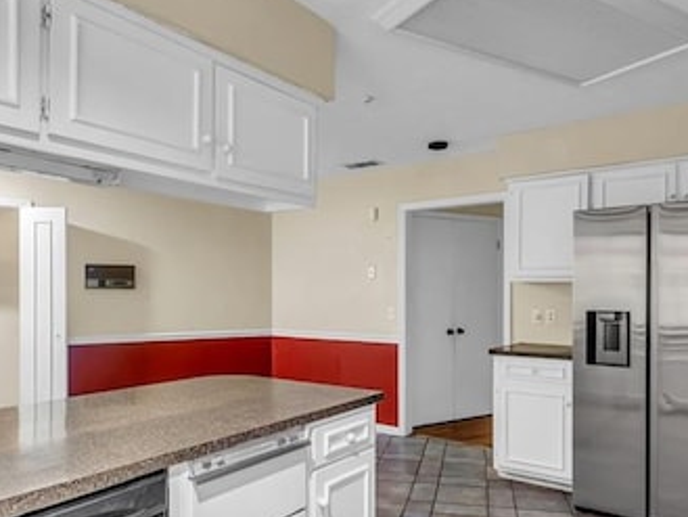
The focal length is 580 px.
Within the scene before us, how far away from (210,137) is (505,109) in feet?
7.44

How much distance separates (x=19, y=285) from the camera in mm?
4278

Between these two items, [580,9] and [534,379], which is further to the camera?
[534,379]

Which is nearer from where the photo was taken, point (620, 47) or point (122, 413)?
point (122, 413)

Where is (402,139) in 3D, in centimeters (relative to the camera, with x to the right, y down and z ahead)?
(45, -88, 436)

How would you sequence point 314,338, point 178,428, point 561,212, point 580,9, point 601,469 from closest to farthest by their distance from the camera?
1. point 178,428
2. point 580,9
3. point 601,469
4. point 561,212
5. point 314,338

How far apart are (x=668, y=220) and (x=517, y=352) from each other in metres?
1.25

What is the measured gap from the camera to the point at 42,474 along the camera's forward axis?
1269mm

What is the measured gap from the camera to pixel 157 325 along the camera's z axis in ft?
16.8

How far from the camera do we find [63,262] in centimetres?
435

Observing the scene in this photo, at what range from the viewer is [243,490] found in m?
1.63

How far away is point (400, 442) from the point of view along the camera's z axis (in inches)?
190

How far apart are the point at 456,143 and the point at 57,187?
3.12 m

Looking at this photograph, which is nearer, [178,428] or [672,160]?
[178,428]

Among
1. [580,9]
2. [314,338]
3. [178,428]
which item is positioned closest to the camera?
[178,428]

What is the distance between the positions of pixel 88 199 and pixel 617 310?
4.01 meters

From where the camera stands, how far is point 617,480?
316 centimetres

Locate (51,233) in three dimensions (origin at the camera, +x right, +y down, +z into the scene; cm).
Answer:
(-213, -17, 430)

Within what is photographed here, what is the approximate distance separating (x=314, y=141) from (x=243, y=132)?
1.39 ft

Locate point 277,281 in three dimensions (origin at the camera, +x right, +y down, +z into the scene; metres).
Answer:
(-0.68, 0.25, 5.99)

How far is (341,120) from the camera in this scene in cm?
392

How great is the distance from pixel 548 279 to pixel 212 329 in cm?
316

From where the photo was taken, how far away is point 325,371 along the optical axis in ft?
18.2
